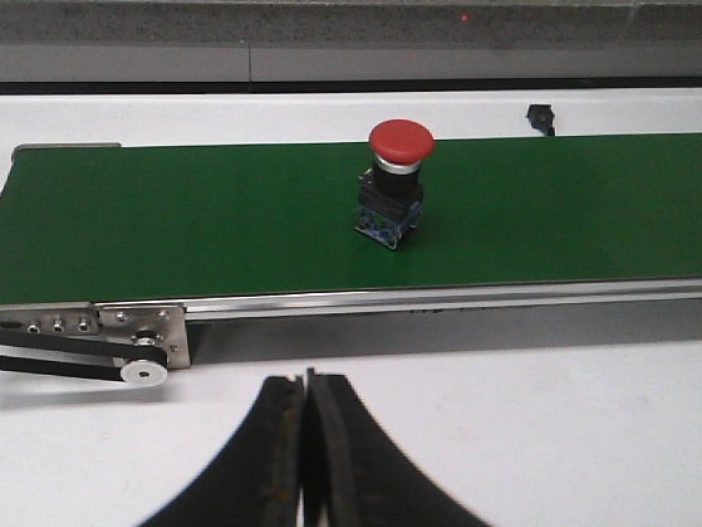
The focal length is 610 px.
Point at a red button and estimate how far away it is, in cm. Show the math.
Location: (399, 141)
Endpoints: (369, 142), (433, 142)
Apparent size = 433 - 369 = 64 px
True size ≈ 3.7 cm
Distance = focal length × true size / apparent size = 610 × 3.7 / 64 = 35.3 cm
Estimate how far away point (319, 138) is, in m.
0.596
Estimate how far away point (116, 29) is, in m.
0.583
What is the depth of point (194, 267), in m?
0.389
